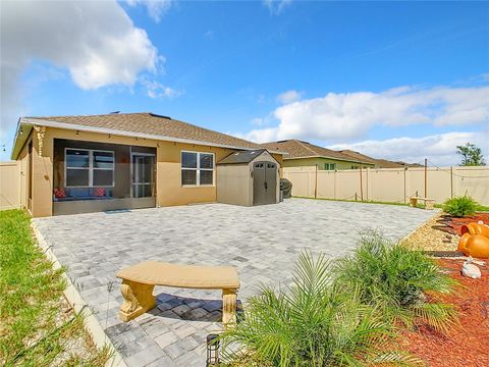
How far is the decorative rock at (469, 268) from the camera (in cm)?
330.2
